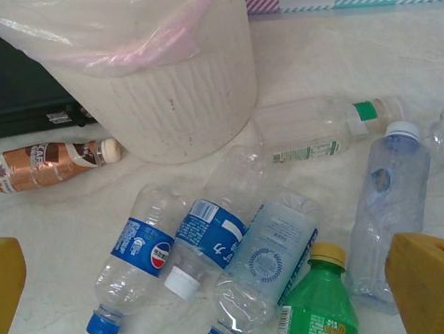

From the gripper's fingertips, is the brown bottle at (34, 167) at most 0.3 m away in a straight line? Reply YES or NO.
NO
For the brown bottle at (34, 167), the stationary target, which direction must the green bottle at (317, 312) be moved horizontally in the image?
left
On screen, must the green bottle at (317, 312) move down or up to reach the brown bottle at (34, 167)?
up
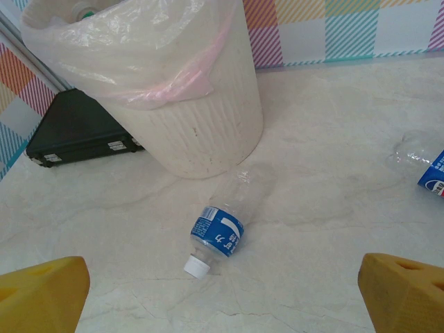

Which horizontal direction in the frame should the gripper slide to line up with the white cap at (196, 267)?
left
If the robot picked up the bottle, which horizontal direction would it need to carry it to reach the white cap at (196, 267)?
left
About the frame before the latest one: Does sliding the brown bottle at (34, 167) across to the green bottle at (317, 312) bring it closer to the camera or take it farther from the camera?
closer
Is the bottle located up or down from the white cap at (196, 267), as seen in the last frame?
up
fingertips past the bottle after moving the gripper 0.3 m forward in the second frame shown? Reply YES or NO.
YES
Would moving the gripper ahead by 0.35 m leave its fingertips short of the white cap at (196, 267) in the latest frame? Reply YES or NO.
NO
